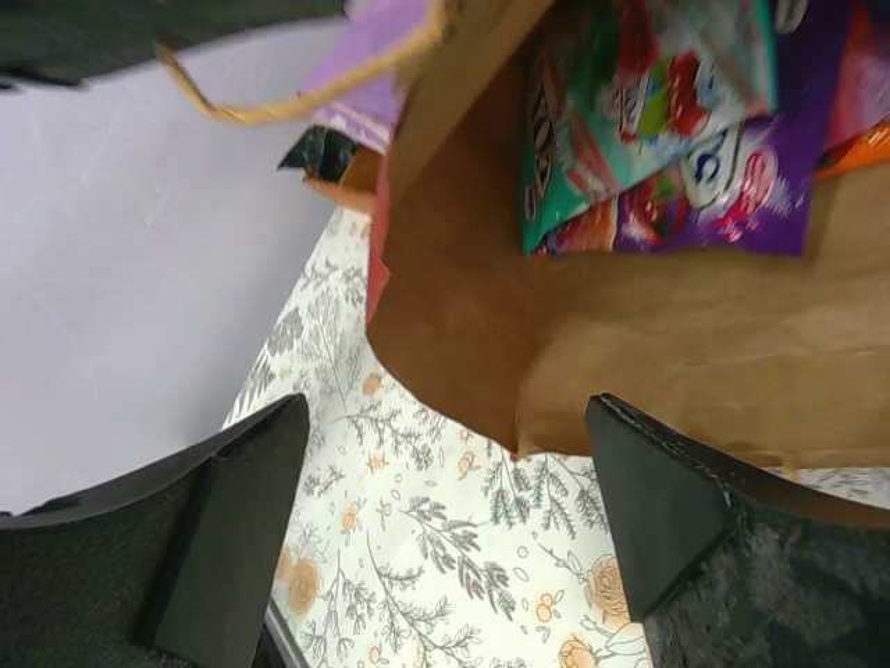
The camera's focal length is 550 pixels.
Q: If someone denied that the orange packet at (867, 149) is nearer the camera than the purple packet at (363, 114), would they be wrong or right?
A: wrong
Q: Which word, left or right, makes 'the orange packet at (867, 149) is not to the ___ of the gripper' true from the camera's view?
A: left
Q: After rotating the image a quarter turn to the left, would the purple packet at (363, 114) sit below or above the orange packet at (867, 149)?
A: below
